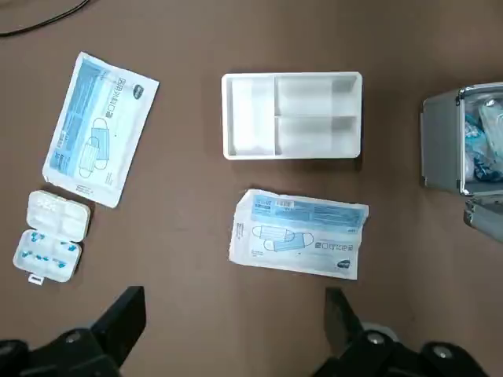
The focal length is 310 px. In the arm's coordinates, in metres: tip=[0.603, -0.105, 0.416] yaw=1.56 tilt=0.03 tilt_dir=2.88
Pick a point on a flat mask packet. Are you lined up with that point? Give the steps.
Flat mask packet: at (299, 232)
Going straight down, the gripper lands at: (250, 199)
Offset right in the image: about 0.089 m
Offset up in the image: about -0.060 m
Image right, in the arm's axes = (cos(yaw), sin(yaw)) = (cos(1.56), sin(1.56)) = (0.011, 1.000)
Image up, in the arm's axes = (-sin(yaw), cos(yaw)) = (-1.000, 0.011)
Move = offset right * image right + offset up * image up = 0.089 * (0.011, 1.000) + (-0.060) * (-1.000, 0.011) = (0.061, 0.088) m
New position = tip + move = (0.603, -0.105) + (0.061, 0.088) = (0.664, -0.017) m
Length of the move = sqrt(0.061^2 + 0.088^2) = 0.107 m
Lined up (within 0.02 m)? 0.107 >= 0.02, so no
